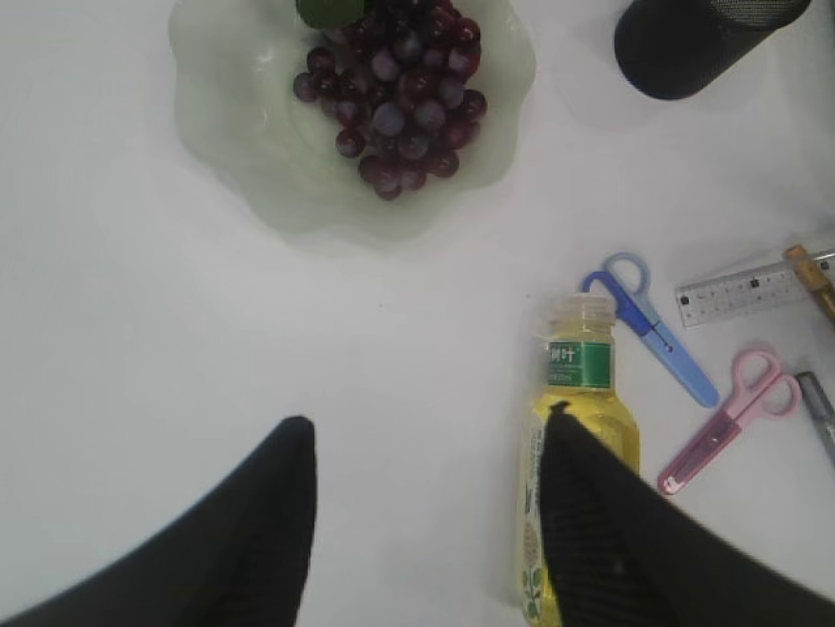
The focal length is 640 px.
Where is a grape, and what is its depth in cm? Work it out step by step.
Pixel: (389, 120)
Edges: (377, 109), (399, 131)
Span in the image = sqrt((399 - 377)^2 + (131 - 109)^2) = 31 px
True span ≈ 1.8 cm
Depth = focal length * true span / span in the image = 640 * 1.8 / 31 = 37.2 cm
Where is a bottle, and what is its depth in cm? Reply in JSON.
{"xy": [581, 345], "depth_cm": 39.4}
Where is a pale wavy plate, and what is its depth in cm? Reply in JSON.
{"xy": [239, 48], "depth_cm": 41.9}
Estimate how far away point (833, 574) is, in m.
0.443
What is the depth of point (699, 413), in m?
0.447
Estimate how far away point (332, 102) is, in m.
0.415
